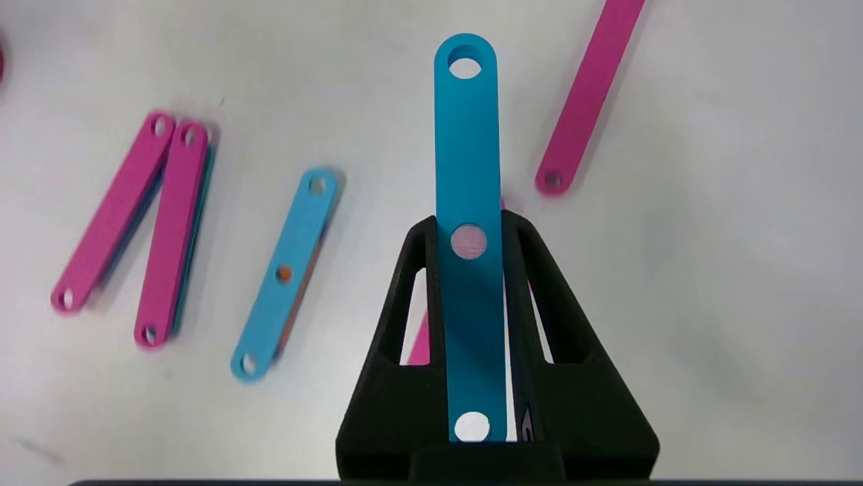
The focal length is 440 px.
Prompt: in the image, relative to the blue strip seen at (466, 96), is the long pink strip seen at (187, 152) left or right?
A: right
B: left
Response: B: left

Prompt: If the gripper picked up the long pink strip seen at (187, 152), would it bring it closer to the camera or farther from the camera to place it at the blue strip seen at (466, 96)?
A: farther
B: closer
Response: B: closer

